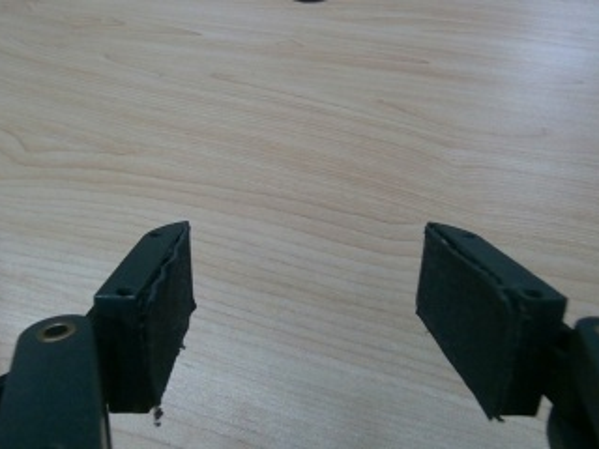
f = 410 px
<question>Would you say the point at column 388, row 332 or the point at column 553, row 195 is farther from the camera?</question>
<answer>the point at column 553, row 195</answer>
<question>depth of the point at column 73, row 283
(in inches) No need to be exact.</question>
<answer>~7 in</answer>
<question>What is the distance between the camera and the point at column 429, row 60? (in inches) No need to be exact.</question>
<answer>~11 in</answer>
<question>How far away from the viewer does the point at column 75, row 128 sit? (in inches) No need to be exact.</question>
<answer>~9 in</answer>
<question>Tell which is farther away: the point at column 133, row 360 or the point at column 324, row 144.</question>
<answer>the point at column 324, row 144</answer>
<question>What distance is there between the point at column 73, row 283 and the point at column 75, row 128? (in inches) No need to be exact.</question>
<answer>~5 in</answer>
